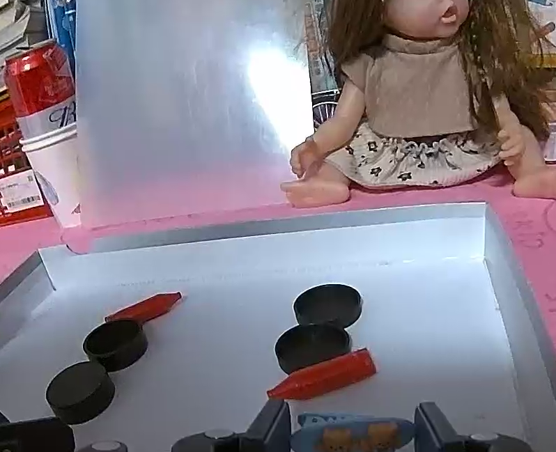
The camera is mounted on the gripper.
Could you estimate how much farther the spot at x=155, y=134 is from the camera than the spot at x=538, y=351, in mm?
299mm

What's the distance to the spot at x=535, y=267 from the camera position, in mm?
265mm

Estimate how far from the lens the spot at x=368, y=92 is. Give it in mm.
412mm

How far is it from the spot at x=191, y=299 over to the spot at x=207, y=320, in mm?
28mm

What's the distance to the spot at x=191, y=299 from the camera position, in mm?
294mm

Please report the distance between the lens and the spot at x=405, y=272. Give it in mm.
274mm

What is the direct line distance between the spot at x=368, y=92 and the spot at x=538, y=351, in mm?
294mm

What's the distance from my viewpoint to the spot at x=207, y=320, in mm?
271mm

